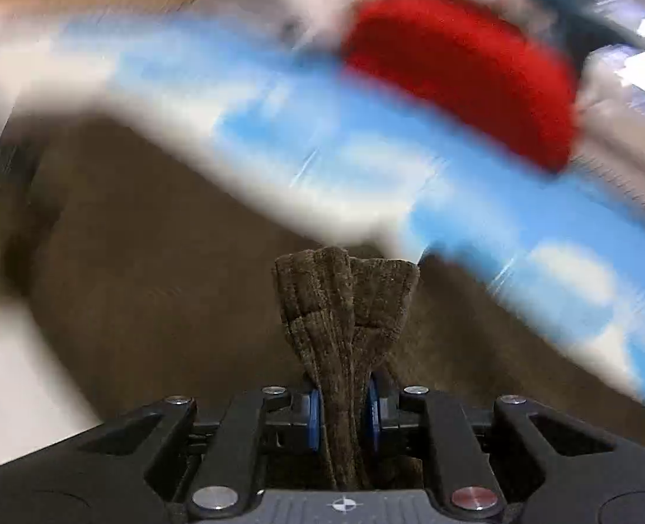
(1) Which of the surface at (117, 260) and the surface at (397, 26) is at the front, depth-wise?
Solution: surface at (117, 260)
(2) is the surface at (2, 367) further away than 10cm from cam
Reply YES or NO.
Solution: YES
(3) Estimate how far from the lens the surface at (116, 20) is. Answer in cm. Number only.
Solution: 93
